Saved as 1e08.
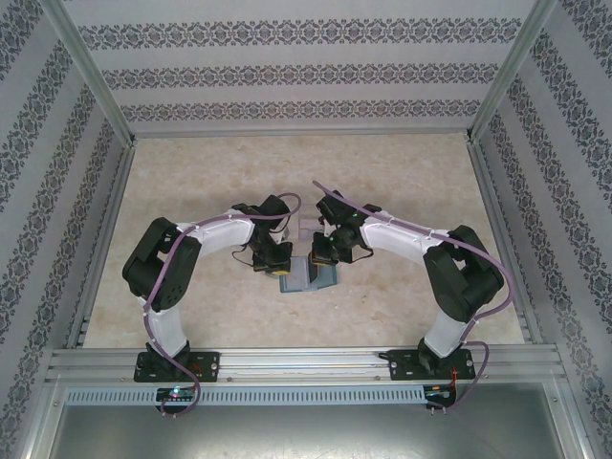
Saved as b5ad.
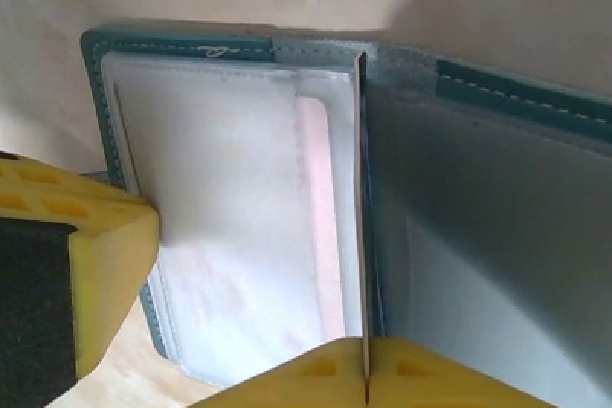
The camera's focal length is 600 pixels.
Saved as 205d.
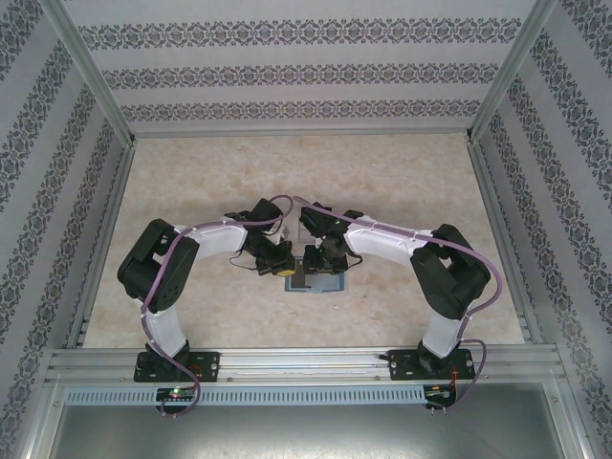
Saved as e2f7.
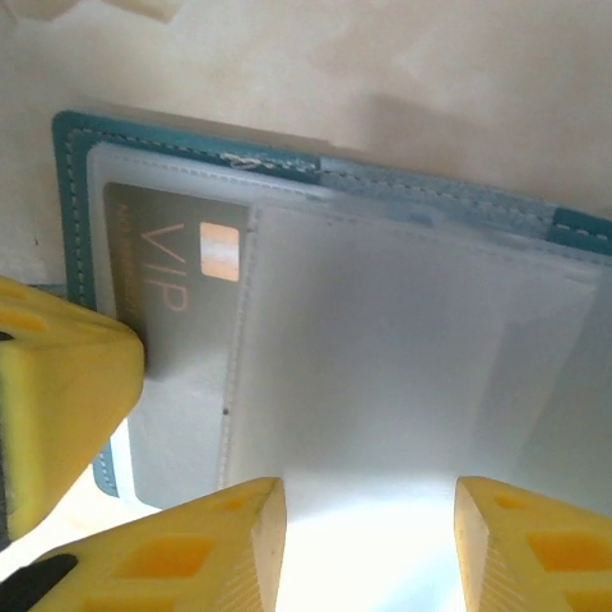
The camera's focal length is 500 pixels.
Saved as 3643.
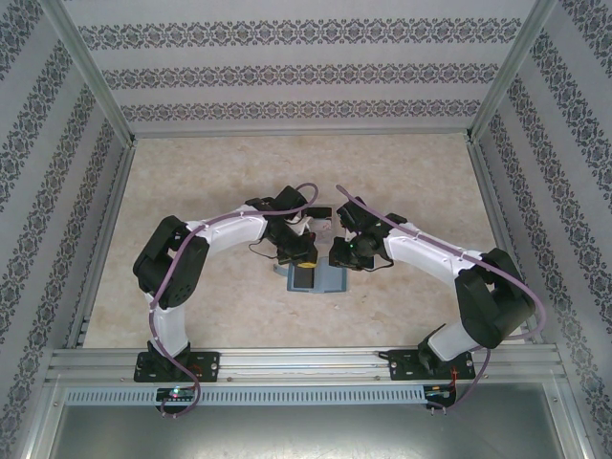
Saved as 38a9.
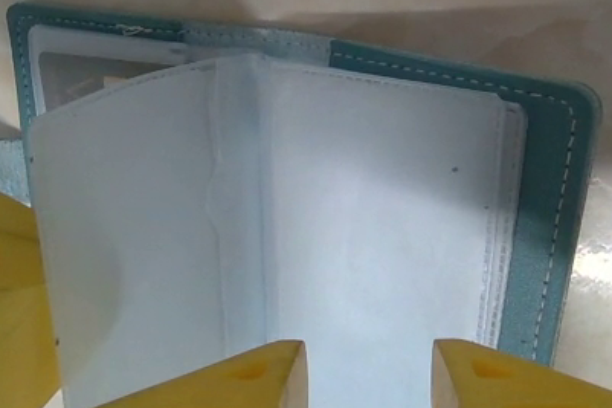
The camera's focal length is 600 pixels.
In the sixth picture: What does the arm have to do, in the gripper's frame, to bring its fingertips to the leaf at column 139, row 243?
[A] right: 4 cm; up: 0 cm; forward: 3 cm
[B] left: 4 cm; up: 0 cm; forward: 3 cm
[B] left: 4 cm; up: 0 cm; forward: 3 cm
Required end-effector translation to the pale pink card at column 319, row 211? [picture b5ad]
Left: 1 cm; up: 0 cm; forward: 4 cm.
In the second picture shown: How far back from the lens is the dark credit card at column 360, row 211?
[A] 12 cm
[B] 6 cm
[A] 12 cm
